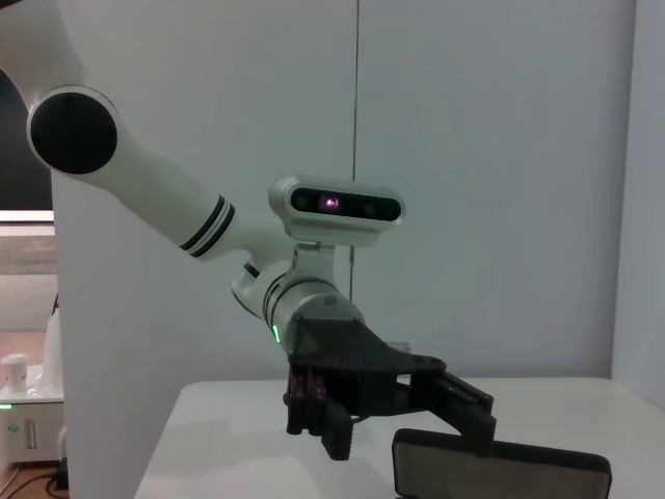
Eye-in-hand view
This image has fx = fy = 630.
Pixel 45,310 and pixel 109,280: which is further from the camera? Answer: pixel 45,310
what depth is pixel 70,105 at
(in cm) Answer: 42.6 centimeters
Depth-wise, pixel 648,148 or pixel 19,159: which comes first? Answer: pixel 648,148
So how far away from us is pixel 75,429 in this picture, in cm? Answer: 83.4 centimeters
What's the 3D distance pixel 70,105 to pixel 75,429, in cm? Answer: 55.1 centimeters
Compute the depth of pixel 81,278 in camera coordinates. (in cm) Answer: 79.5 centimeters
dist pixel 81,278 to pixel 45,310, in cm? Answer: 325.9 centimeters
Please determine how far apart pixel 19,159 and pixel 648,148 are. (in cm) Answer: 501.2 centimeters
